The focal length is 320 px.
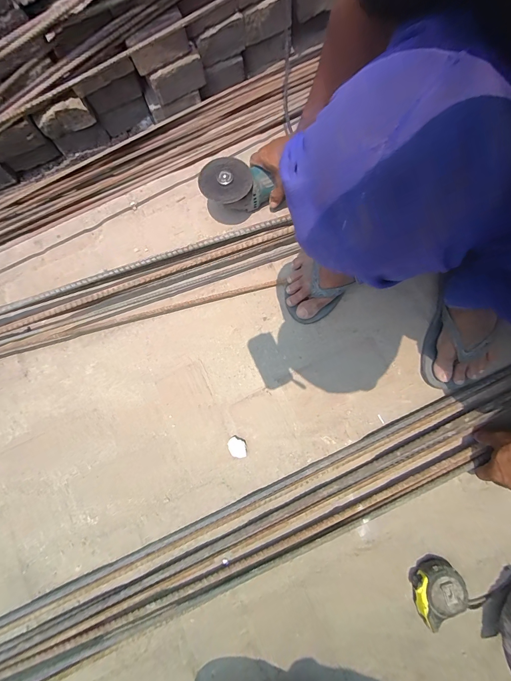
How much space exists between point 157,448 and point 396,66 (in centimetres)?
58.8

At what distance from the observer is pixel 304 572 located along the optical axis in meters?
0.52

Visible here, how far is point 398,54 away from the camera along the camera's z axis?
0.20 meters

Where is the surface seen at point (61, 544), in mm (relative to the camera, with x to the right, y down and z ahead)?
(-340, 359, 551)

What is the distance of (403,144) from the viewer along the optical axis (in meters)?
0.17

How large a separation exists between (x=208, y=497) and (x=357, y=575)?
276 millimetres

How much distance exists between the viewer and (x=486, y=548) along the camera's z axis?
504 mm

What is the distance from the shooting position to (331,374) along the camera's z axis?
1.888 ft

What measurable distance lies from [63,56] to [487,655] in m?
1.17

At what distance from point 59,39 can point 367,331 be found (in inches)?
26.72

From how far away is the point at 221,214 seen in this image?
0.67 metres

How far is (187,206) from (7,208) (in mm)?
373

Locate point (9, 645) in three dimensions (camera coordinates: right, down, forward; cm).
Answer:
(-40.3, 50.2, 51.5)

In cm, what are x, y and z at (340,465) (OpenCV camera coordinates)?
(14.6, 21.6, 53.3)

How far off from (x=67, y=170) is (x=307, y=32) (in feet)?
1.95

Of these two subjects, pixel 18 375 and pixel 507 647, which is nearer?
pixel 507 647

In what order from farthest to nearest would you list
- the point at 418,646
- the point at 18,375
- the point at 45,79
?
the point at 18,375 > the point at 45,79 > the point at 418,646

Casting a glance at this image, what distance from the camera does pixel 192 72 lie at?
62.3cm

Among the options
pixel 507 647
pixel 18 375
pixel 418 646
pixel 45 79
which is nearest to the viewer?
pixel 507 647

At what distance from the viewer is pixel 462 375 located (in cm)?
53.1

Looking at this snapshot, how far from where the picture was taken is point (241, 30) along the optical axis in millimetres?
630

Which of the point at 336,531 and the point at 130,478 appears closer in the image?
the point at 336,531

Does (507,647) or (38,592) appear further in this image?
(38,592)
